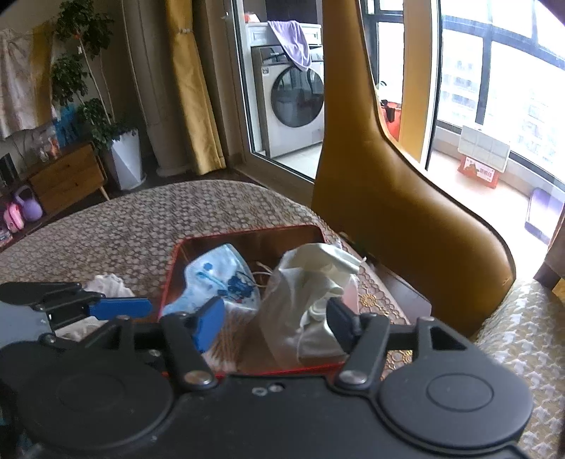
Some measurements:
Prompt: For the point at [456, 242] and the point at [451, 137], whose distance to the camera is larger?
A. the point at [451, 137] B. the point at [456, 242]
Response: A

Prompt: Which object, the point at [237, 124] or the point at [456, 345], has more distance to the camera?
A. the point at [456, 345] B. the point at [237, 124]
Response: B

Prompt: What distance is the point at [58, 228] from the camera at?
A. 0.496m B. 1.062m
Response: A

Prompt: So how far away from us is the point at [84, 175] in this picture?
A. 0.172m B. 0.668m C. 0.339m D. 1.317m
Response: D

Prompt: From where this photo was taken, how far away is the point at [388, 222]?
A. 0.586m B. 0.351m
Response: A

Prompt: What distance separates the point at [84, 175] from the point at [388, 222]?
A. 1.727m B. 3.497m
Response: A

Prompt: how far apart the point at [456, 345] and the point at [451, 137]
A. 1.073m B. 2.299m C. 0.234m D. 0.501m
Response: B

